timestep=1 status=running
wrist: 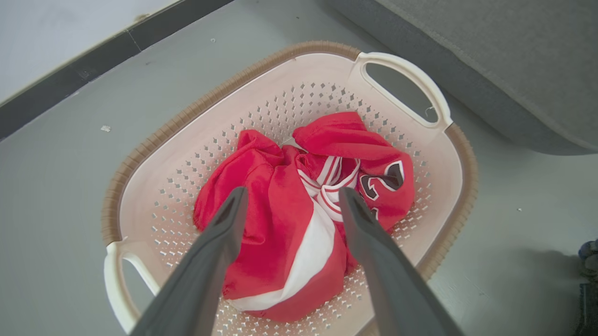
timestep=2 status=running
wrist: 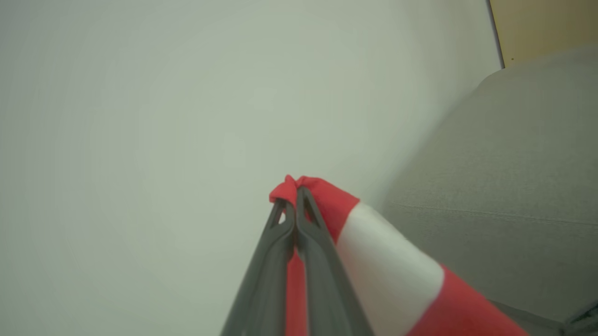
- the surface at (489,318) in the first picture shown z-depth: 27 cm
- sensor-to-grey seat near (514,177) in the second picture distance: 41 cm
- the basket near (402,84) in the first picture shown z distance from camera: 41 cm
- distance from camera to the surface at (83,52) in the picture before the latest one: 37 cm
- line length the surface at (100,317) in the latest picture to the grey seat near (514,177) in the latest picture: 79 cm
